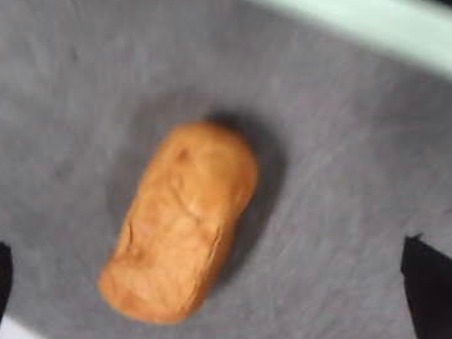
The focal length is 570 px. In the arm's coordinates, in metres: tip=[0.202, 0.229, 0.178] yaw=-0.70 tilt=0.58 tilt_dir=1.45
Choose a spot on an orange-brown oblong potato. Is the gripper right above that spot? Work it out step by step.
Orange-brown oblong potato: at (197, 184)
Going straight down, the gripper lands at: (318, 220)
Error right in the image ≈ -0.043 m
Error up in the image ≈ 0.016 m
Image right, in the arm's axes = (cos(yaw), sin(yaw)) = (cos(-0.70), sin(-0.70)) = (0.765, -0.644)
Image up, in the arm's axes = (-sin(yaw), cos(yaw)) = (0.644, 0.765)
Move = error right × image right + error up × image up = -0.043 × (0.765, -0.644) + 0.016 × (0.644, 0.765) = (-0.023, 0.040) m
New position = tip + move = (0.202, 0.229) + (-0.023, 0.040) = (0.179, 0.269) m
Distance to move = √((-0.023)² + 0.040²) = 0.046 m
Lined up (within 0.02 m)? 0.046 ≥ 0.02, so no
